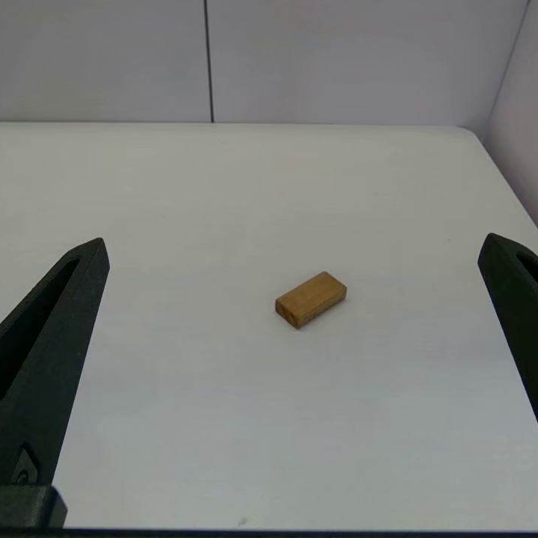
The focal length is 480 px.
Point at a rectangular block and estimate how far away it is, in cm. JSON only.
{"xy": [310, 299], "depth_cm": 43.2}
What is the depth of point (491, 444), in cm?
34.1
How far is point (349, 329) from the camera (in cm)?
42.5
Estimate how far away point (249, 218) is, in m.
0.555
